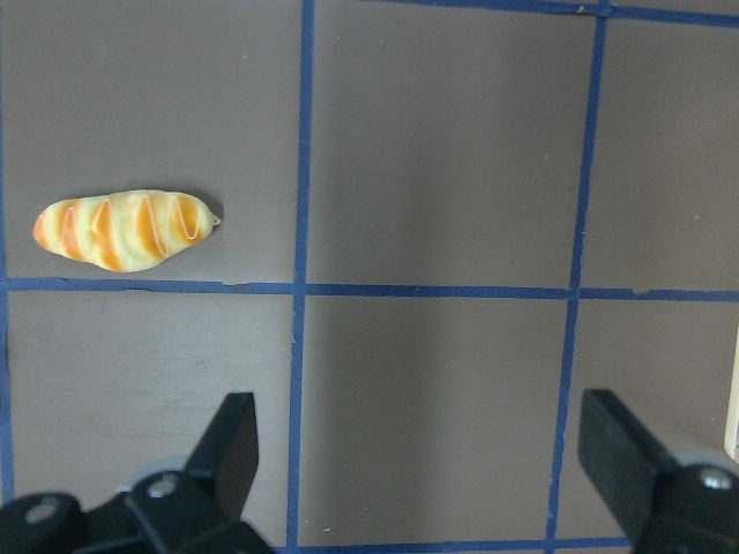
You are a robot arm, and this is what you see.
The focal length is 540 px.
Is the loaf near [125, 230] nearer to the point the photo was taken from than the point at [497, 432]?

yes

Is the point at [584, 419] nearer to the point the photo was taken from than the point at [326, 444]?

yes

What's the depth to the point at [30, 173], in mm? A rough figure will do.

427 millimetres

Find the depth of the point at [9, 368]. Measure in mm. A rough figure will do.

447 millimetres

How far is the point at [300, 464] from me, looking through this camera, in mm? A rough figure will do.

480 millimetres

Where along the depth axis is the point at [89, 61], counting from the camera, in mm? A rough figure will do.

420 millimetres

